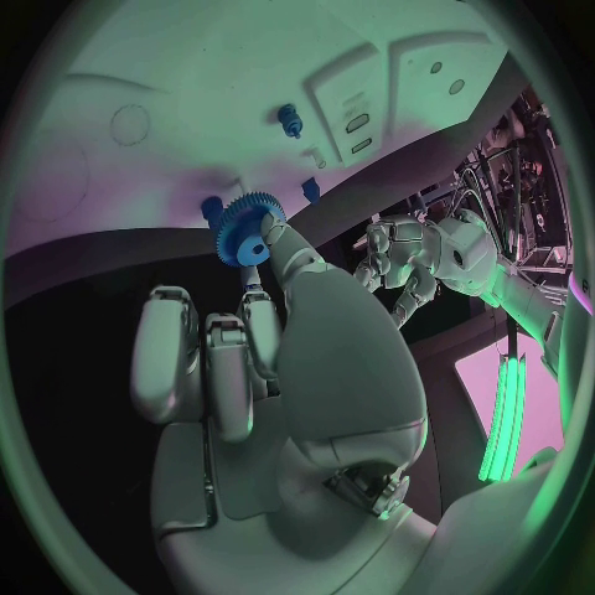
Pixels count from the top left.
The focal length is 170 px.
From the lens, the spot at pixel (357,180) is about 24 cm away.
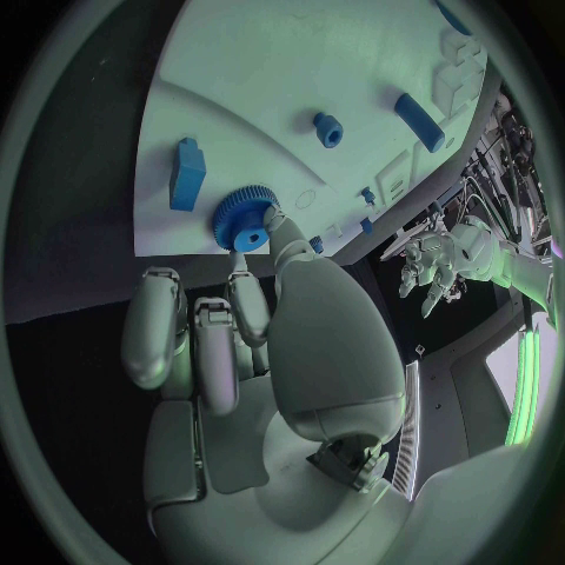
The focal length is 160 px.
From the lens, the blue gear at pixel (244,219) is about 12 cm away.
